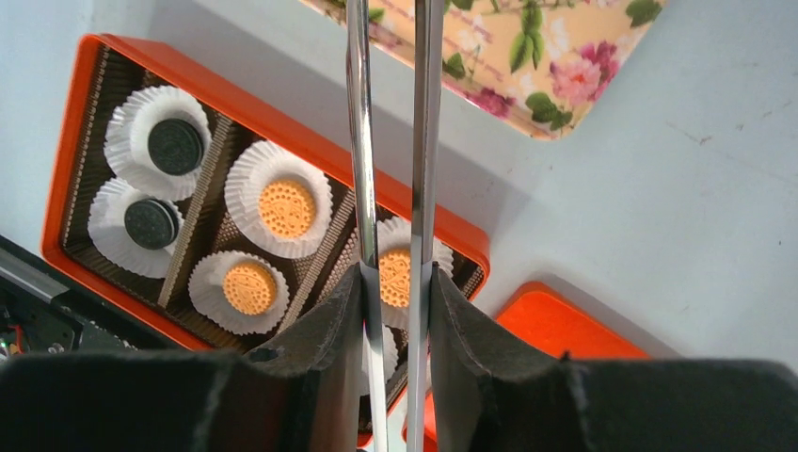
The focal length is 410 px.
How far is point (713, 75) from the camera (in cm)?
25.6
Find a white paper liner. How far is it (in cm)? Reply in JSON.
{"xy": [206, 292], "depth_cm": 36.9}
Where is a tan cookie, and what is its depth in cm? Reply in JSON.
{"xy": [394, 261], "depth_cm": 32.1}
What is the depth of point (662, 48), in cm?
25.6
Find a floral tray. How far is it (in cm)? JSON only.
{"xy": [535, 52], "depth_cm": 26.8}
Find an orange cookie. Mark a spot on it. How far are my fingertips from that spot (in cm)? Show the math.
Where the fingertips would meet: pixel (397, 272), depth ≈ 14.9 cm
Orange cookie: pixel (286, 206), depth ≈ 32.6 cm
Forward = object depth - fingertip depth = 32.6 - 14.9 = 17.7 cm
Right of the fingertips ≈ -9.1 cm
Down from the fingertips ≈ -3.2 cm
Total distance = √(forward² + right² + down²) = √(17.7² + (-9.1)² + (-3.2)²) = 20.2 cm
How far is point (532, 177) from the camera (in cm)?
29.7
